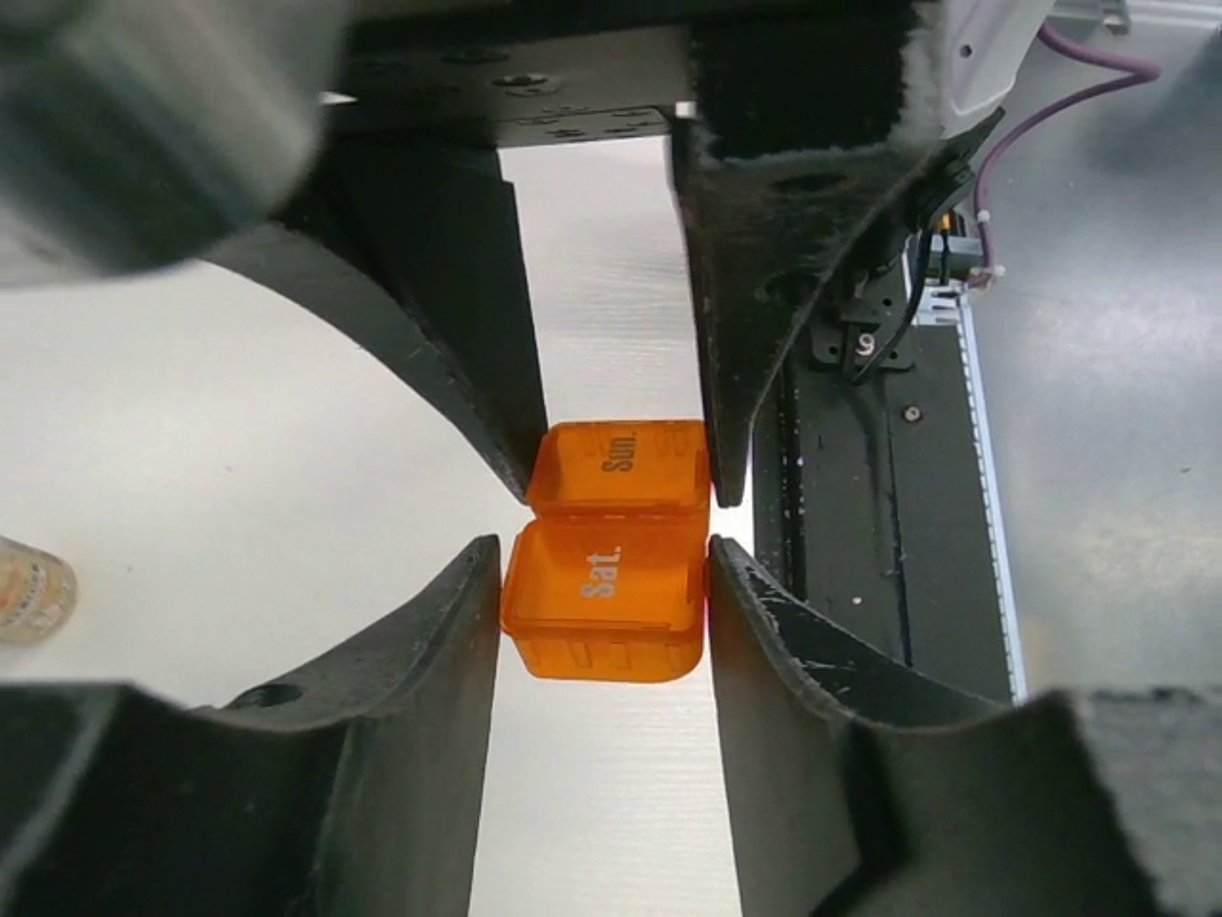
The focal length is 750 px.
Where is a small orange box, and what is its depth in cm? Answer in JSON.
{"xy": [625, 467], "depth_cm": 16.9}
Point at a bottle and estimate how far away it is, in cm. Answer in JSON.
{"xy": [35, 581], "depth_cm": 37.9}
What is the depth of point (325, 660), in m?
0.090
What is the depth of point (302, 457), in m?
0.448
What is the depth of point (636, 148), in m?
0.549
